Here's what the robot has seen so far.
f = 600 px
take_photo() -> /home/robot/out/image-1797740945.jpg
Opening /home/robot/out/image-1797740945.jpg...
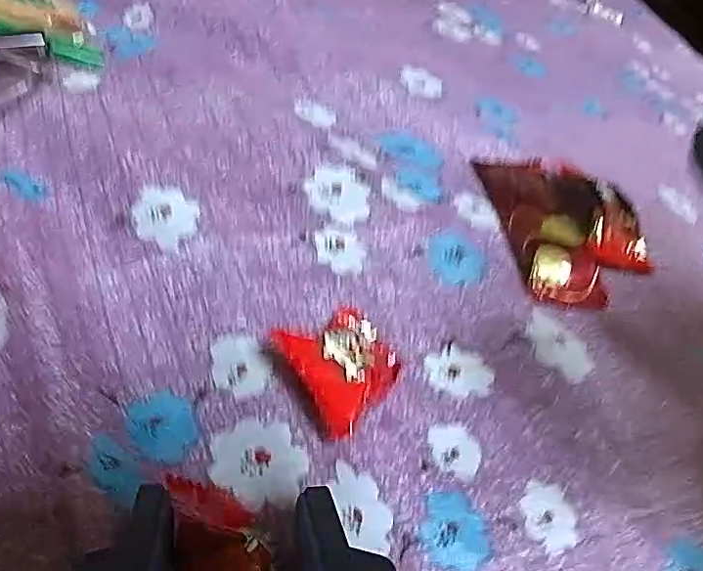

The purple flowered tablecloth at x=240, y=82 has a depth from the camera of 265 mm.
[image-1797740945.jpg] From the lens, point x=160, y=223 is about 189 mm away.
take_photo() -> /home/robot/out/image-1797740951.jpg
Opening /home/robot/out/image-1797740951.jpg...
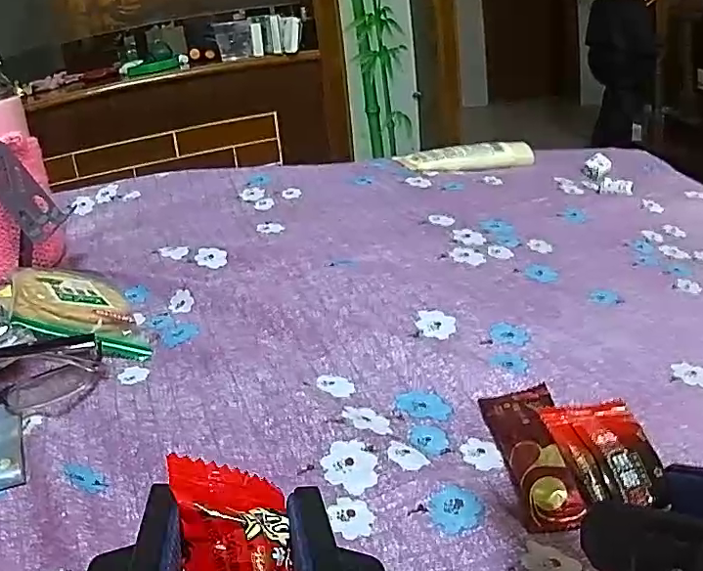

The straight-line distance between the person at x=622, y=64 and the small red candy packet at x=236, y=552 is 3270 mm.
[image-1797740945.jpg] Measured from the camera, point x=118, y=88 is 245 mm away.
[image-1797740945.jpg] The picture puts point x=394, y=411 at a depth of 162 mm.
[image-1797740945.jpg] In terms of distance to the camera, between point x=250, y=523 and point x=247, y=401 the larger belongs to point x=247, y=401.
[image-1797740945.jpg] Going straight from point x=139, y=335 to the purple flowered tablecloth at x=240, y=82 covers 152 mm.
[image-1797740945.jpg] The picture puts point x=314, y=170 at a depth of 227 mm.
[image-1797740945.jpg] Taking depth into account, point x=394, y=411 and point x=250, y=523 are 52 mm apart.
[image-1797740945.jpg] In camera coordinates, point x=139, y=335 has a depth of 158 mm.
